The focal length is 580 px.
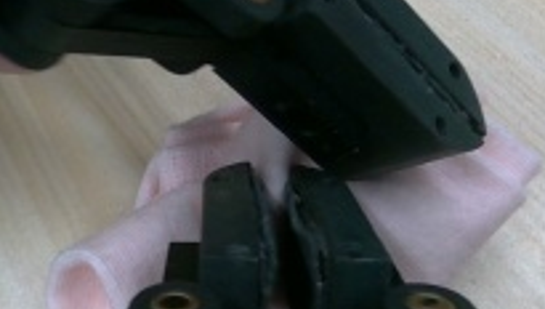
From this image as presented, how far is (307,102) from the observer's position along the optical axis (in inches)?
3.42

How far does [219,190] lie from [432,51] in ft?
0.130

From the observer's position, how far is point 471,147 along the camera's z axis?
0.096 m

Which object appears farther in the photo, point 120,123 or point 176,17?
point 120,123

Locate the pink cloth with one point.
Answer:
[102,289]

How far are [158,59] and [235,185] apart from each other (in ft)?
0.074

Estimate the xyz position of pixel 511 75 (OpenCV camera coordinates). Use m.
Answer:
(0.058, -0.019, 0.148)

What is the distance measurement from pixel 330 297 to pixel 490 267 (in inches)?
2.83

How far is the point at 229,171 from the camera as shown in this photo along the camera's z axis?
9.4 centimetres

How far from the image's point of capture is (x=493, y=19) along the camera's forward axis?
155 mm

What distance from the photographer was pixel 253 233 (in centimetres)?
7.5

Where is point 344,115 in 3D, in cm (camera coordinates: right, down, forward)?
(1.1, -0.6, 9.0)

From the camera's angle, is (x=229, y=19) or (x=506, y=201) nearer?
(x=229, y=19)

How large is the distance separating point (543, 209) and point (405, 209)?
0.059 m

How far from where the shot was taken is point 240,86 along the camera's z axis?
8.8 cm

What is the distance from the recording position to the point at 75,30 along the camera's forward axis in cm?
6.7

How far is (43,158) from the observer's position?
0.144 m

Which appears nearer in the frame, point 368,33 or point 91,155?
point 368,33
